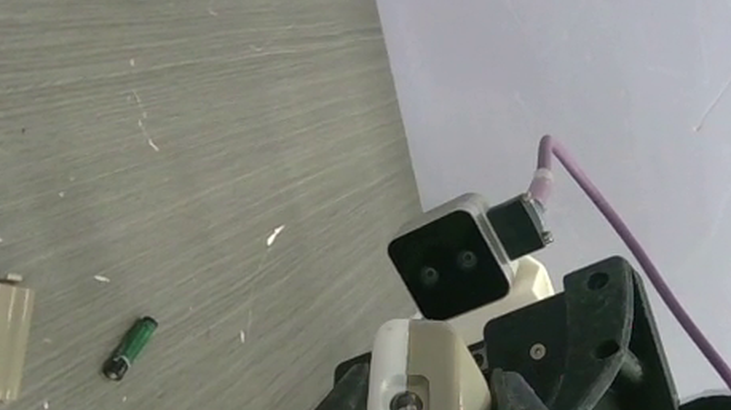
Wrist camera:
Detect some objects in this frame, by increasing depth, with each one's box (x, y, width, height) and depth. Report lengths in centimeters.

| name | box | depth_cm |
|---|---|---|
| black object | [388, 199, 123, 120] | 28.1 |
| black object | [487, 193, 65, 67] | 28.1 |
| green battery | [102, 316, 56, 65] | 39.8 |

